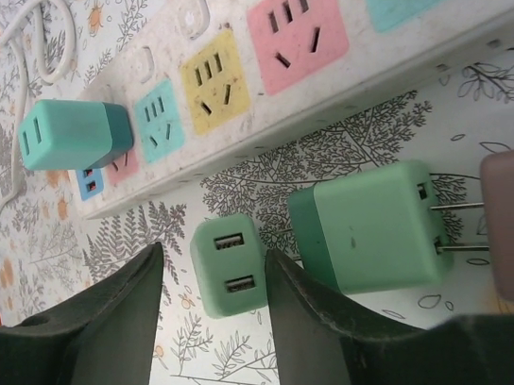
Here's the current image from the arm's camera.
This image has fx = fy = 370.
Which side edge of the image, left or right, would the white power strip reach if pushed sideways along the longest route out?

left

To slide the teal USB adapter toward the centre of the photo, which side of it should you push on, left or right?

left

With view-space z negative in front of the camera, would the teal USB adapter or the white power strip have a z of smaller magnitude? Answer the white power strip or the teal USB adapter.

the white power strip

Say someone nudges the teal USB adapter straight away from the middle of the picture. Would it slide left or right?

left

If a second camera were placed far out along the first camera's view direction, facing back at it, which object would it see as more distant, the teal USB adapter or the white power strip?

the white power strip

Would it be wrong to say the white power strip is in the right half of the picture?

no

